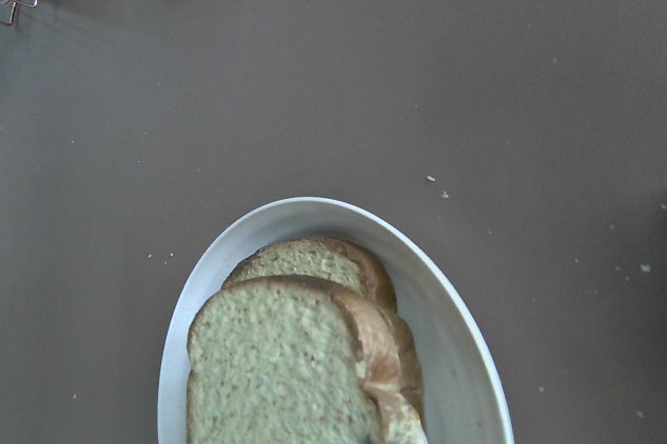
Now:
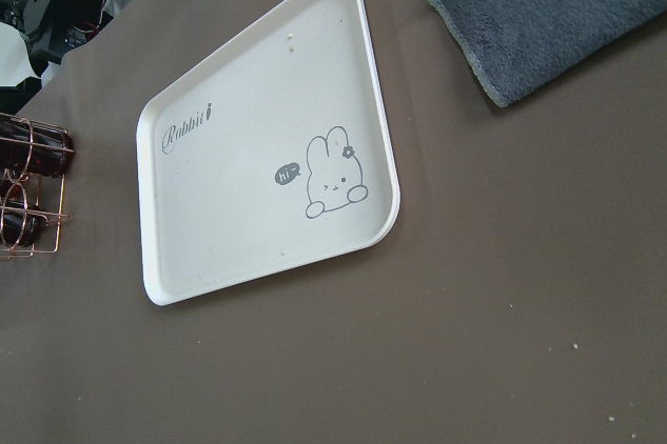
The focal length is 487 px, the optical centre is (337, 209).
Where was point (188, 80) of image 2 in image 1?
out of view
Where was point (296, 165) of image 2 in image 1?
out of view
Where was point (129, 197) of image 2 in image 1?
out of view
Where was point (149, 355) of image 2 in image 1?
[164, 48]
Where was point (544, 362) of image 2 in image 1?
out of view
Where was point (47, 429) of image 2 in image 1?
[34, 192]
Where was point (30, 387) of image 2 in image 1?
[19, 154]
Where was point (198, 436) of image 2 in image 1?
[223, 117]
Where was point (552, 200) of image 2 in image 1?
out of view
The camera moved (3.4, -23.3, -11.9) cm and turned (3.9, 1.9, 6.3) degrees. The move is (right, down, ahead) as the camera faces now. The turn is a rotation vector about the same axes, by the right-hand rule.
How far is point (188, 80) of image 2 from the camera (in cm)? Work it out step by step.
Match in image 1: out of view, so can't triangulate
Depth ~ 49.2 cm
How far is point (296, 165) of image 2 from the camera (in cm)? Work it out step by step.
Match in image 1: out of view, so can't triangulate
Depth ~ 39.2 cm
